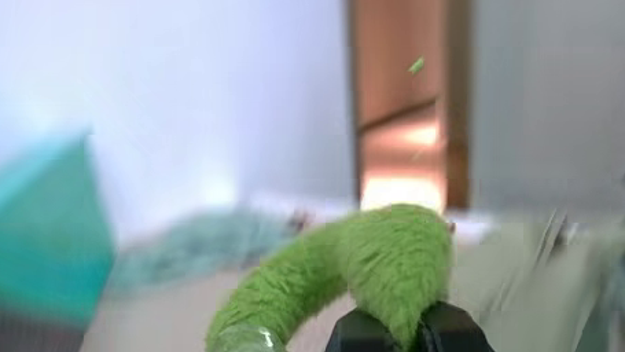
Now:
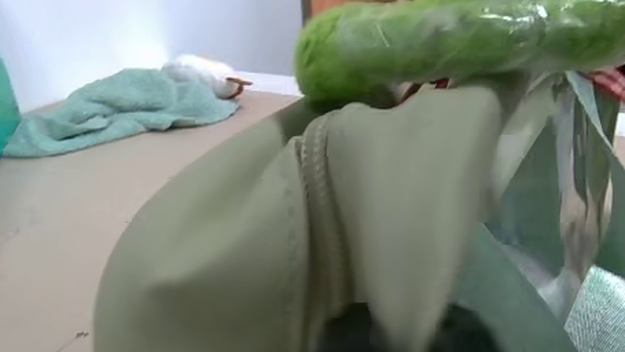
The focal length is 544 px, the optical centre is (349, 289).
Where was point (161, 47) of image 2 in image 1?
[231, 188]
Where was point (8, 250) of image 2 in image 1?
out of view
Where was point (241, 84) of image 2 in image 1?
[301, 224]
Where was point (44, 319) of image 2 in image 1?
out of view
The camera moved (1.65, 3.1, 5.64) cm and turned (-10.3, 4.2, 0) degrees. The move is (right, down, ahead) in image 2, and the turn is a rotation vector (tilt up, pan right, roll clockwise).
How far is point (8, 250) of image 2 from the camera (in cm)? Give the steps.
Match in image 1: out of view, so can't triangulate
Depth ≈ 39.5 cm
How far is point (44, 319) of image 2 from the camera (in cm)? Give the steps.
Match in image 1: out of view, so can't triangulate
Depth ≈ 32.6 cm
